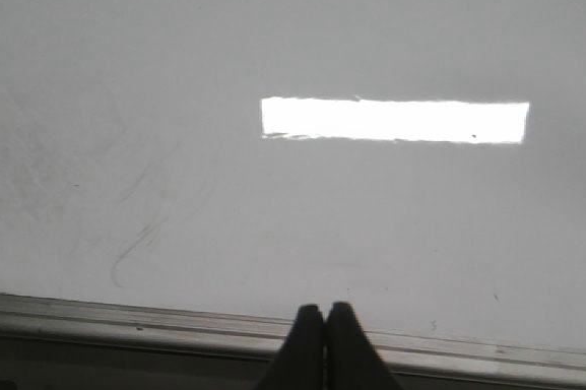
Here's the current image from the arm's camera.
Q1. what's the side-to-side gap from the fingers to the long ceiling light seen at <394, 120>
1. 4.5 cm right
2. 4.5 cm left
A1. 1. 4.5 cm right

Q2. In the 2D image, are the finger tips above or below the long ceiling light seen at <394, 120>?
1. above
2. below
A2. 2. below

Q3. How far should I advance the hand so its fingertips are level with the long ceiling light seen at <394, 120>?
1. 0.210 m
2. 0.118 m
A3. 1. 0.210 m

